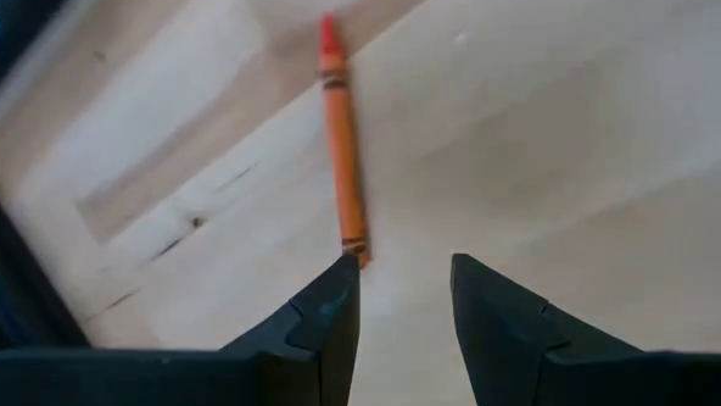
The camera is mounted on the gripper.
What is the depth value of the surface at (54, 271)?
8.8 in
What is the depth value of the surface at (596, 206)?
4.8 in
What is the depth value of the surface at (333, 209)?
6.0 in
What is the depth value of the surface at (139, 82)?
6.8 in
